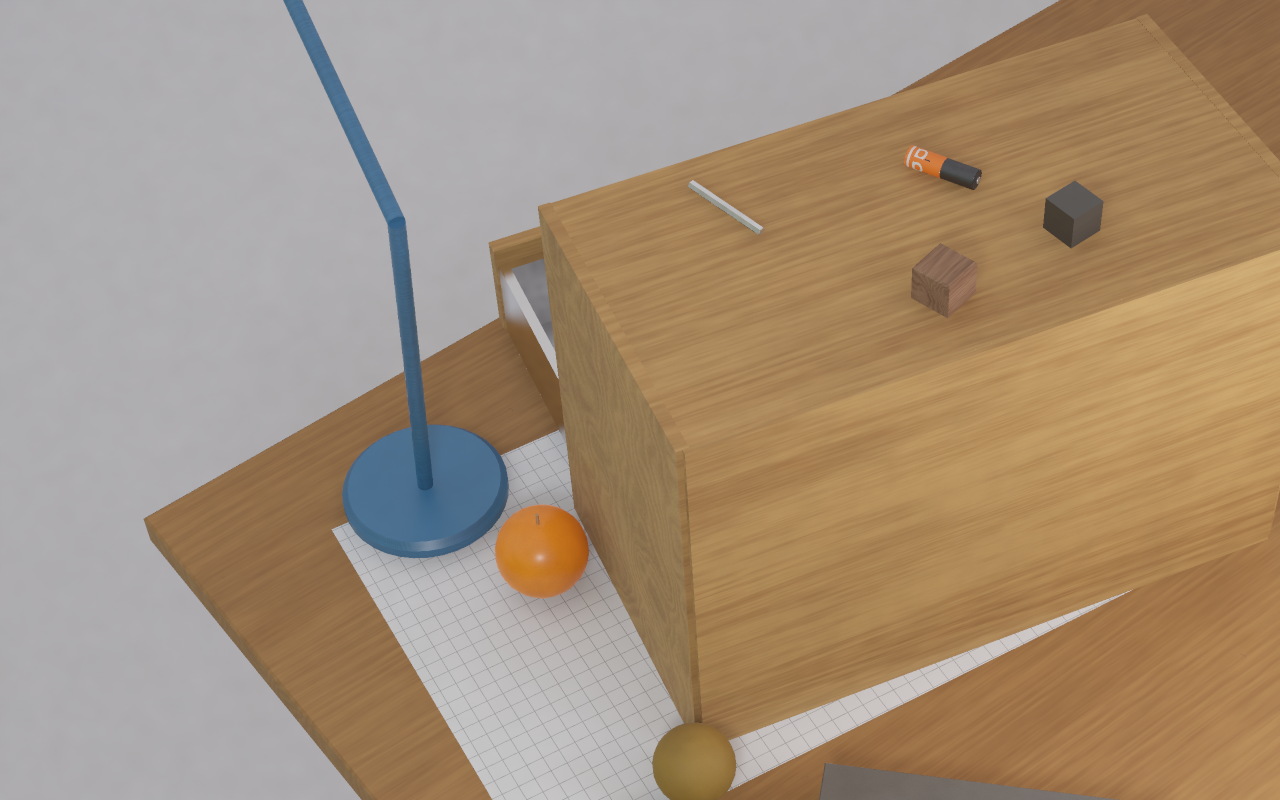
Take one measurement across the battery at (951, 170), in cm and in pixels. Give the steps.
Real span ≈ 5.1 cm
Endpoints: (906, 154), (979, 180)
Span in pixels = sqrt((979 - 906)^2 + (180 - 154)^2) = 77 px
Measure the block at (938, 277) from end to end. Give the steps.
Real span ≈ 4.1 cm
Endpoints: (916, 265), (971, 295)
Span in pixels = sqrt((971 - 916)^2 + (295 - 265)^2) = 63 px
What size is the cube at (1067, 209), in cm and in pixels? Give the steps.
Real span ≈ 3.9 cm
Endpoints: (1049, 196), (1096, 231)
Span in pixels = sqrt((1096 - 1049)^2 + (231 - 196)^2) = 59 px
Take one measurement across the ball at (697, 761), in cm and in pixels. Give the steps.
Real span ≈ 5.5 cm
Endpoints: (652, 761), (735, 761)
Span in pixels = 735 - 652 = 83 px
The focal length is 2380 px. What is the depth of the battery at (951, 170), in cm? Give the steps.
Depth = focal length * real span / span in pixels = 2380 * 5.1 / 77 = 157.6 cm
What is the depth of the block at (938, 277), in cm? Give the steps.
Depth = focal length * real span / span in pixels = 2380 * 4.1 / 63 = 154.9 cm
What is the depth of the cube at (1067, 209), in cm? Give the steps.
Depth = focal length * real span / span in pixels = 2380 * 3.9 / 59 = 157.3 cm
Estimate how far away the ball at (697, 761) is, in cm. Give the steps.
Depth = focal length * real span / span in pixels = 2380 * 5.5 / 83 = 157.7 cm
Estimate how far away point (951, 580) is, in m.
1.62
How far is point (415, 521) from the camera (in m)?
1.77
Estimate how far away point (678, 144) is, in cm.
342.0
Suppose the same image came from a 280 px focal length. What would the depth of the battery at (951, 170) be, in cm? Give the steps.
Depth = focal length * real span / span in pixels = 280 * 5.1 / 77 = 18.5 cm
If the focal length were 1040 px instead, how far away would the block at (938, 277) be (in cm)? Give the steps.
Depth = focal length * real span / span in pixels = 1040 * 4.1 / 63 = 67.7 cm
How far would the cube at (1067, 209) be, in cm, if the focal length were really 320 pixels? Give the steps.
Depth = focal length * real span / span in pixels = 320 * 3.9 / 59 = 21.2 cm
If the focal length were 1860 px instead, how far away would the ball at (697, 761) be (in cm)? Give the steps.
Depth = focal length * real span / span in pixels = 1860 * 5.5 / 83 = 123.3 cm
